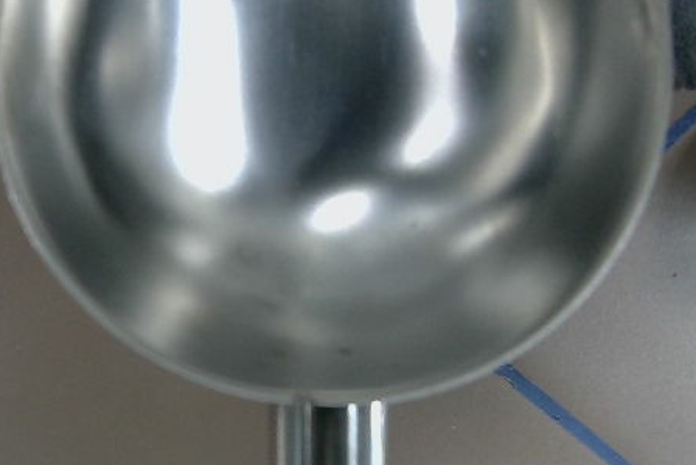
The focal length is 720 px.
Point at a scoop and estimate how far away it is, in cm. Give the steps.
Pixel: (330, 118)
Edges: (31, 239), (623, 239)
Size in pixels = 623 - 31 = 592 px
Physical size ≈ 11.4 cm
Distance = focal length * physical size / size in pixels = 720 * 11.4 / 592 = 13.9 cm
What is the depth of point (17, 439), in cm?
35.7
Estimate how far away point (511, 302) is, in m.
0.119
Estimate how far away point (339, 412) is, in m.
0.100
